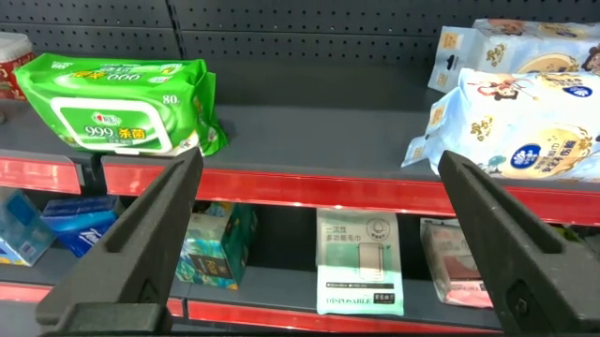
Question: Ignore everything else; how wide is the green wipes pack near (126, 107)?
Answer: The green wipes pack near (126, 107) has a width of 11 centimeters.

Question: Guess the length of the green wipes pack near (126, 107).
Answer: The span of the green wipes pack near (126, 107) along its longest direction is 19 centimeters.

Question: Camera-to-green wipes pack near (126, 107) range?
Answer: Looking through the camera, the green wipes pack near (126, 107) is about 32 centimeters away.

